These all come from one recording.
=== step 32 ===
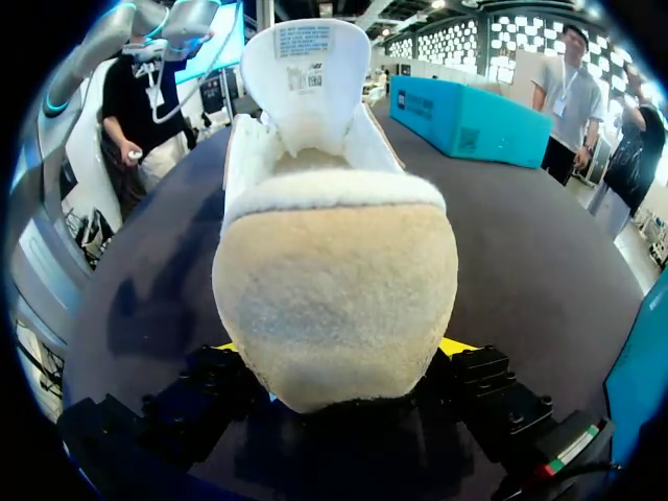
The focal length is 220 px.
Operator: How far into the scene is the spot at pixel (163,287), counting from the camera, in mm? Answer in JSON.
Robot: {"result_mm": 160}
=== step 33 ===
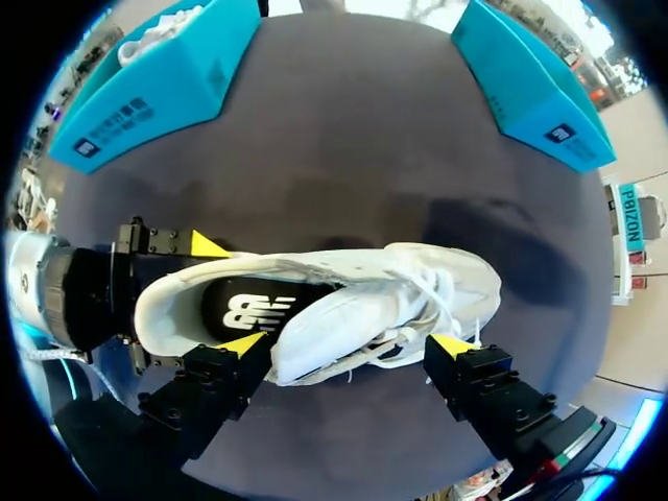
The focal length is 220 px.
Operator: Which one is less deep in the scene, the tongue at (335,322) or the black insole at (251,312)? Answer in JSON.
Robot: {"result": "tongue"}
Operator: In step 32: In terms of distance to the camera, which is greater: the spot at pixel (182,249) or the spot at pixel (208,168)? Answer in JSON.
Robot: {"result": "spot at pixel (208,168)"}
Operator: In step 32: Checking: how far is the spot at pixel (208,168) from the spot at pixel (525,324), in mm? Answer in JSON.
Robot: {"result_mm": 544}
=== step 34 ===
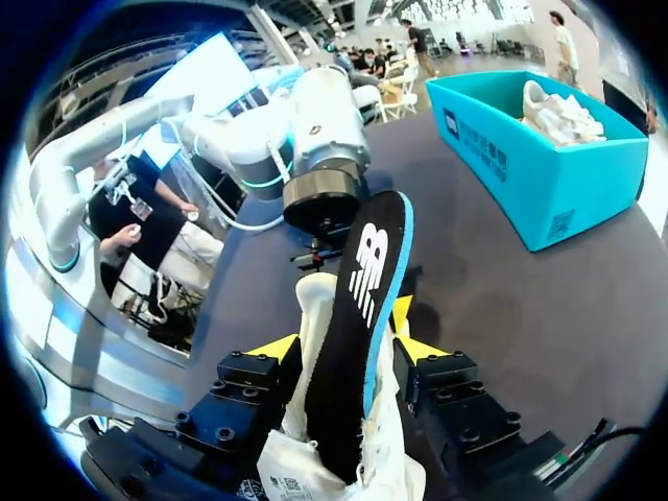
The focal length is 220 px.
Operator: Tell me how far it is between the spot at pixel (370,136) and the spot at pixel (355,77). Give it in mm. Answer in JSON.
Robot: {"result_mm": 2728}
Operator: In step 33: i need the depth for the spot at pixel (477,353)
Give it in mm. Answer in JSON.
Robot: {"result_mm": 73}
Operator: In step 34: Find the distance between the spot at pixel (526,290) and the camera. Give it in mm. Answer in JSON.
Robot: {"result_mm": 182}
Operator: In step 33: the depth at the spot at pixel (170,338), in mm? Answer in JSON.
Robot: {"result_mm": 97}
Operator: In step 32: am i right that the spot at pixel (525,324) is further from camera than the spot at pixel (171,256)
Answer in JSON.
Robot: {"result": false}
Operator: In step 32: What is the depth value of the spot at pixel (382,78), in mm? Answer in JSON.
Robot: {"result_mm": 2211}
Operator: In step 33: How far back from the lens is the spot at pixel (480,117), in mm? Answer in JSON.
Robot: {"result_mm": 242}
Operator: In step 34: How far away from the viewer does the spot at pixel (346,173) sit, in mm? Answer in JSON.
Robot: {"result_mm": 175}
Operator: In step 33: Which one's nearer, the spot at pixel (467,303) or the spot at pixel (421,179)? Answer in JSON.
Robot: {"result": "spot at pixel (467,303)"}
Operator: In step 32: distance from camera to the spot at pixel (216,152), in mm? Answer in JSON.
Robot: {"result_mm": 431}
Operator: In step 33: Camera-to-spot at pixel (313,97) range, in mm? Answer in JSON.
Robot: {"result_mm": 215}
